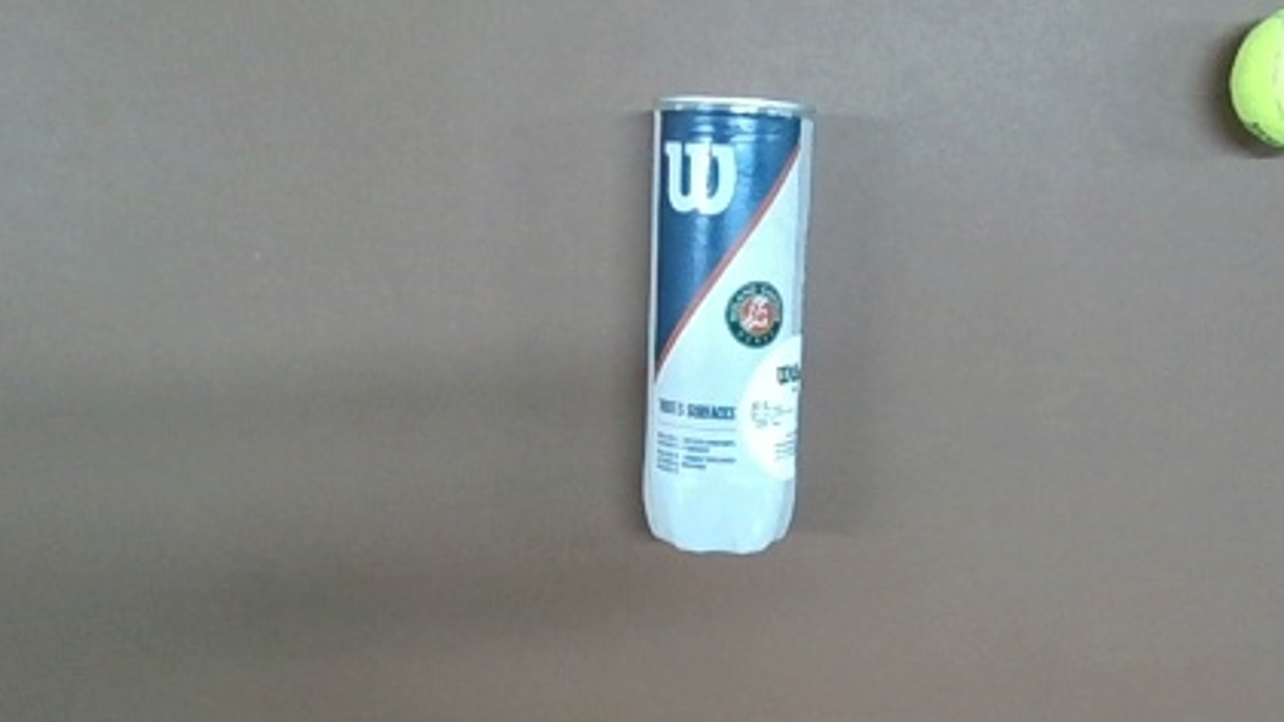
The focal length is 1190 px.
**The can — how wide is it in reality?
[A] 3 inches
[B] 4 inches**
A

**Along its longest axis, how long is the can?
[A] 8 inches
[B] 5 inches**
A

